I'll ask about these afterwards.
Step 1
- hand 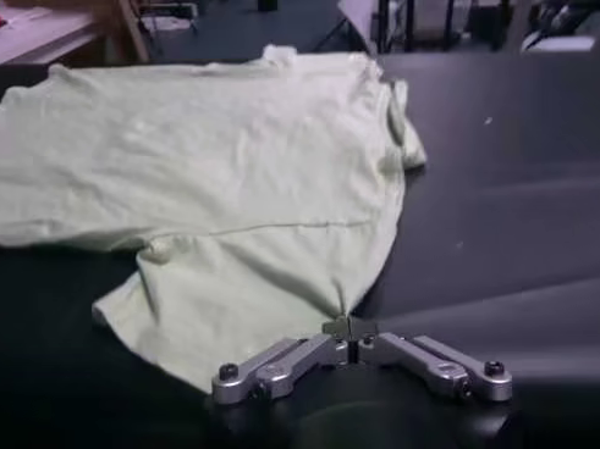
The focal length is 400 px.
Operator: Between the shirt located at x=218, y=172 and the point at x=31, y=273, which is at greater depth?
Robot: The shirt located at x=218, y=172
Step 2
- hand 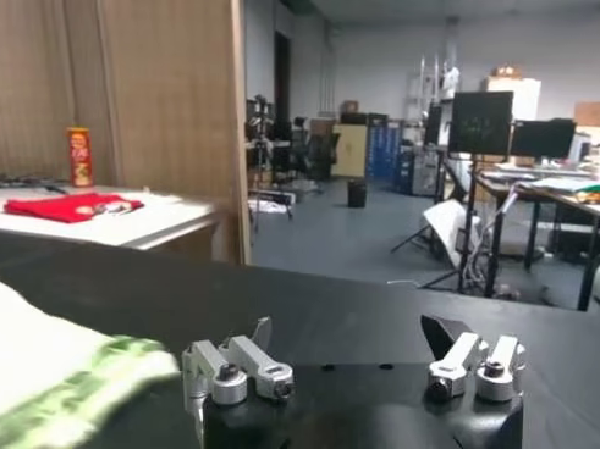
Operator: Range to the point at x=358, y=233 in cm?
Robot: 396.5 centimeters
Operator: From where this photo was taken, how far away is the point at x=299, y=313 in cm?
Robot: 53.3 centimeters
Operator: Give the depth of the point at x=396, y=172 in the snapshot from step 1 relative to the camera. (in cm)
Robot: 37.3 centimeters
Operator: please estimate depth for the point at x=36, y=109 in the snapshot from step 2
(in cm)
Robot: 175.3 centimeters
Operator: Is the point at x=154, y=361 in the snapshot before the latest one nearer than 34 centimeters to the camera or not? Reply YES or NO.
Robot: YES
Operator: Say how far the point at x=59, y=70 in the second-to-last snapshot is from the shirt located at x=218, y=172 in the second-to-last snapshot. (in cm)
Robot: 45.6 centimeters
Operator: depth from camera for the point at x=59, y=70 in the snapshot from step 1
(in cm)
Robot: 67.7 centimeters
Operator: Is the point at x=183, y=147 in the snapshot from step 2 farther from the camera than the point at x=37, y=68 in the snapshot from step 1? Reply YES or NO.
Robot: YES
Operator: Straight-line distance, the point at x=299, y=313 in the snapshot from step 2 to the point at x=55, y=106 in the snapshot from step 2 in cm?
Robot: 172.6 centimeters
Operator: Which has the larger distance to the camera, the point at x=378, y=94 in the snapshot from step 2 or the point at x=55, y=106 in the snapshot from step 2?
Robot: The point at x=378, y=94 in the snapshot from step 2
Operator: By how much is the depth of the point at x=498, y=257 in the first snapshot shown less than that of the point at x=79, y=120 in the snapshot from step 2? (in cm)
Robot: 147.2 centimeters
